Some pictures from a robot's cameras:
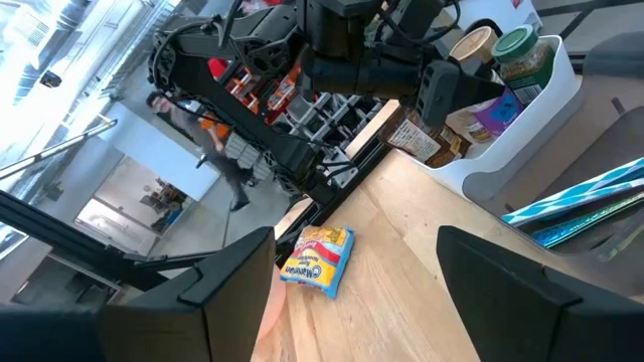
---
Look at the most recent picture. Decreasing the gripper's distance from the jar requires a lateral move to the right.
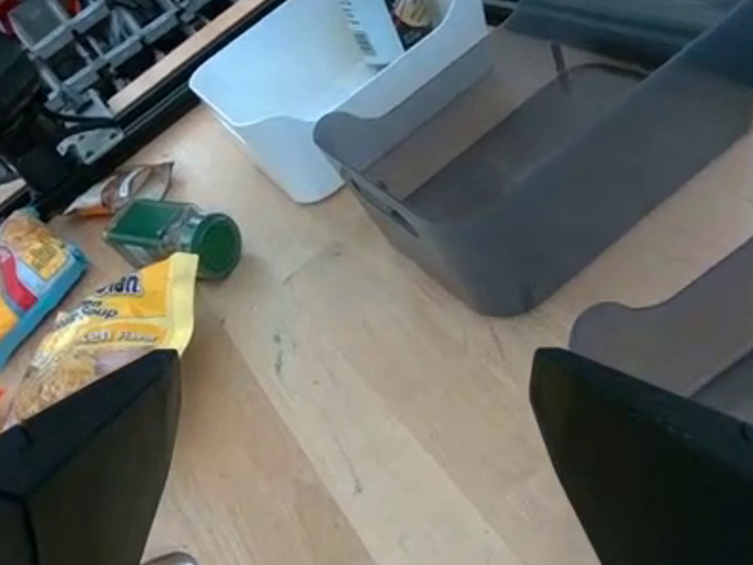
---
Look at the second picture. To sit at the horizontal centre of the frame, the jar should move right.
